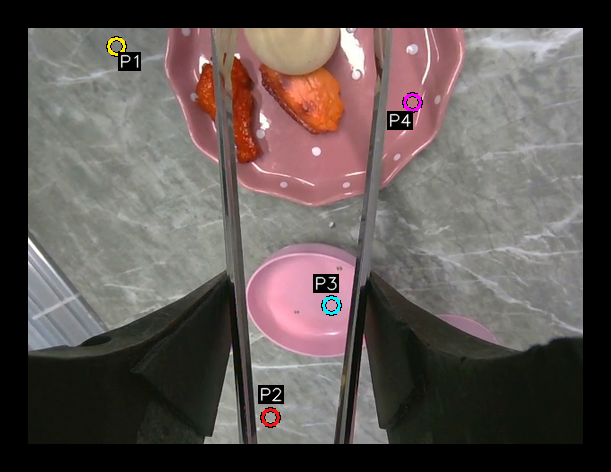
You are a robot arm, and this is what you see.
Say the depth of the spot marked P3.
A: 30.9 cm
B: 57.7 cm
A: 30.9 cm
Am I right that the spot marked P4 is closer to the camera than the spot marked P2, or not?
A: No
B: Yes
B: Yes
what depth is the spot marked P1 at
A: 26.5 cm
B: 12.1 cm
A: 26.5 cm
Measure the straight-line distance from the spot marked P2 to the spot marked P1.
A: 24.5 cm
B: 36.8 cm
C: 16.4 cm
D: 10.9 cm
B: 36.8 cm
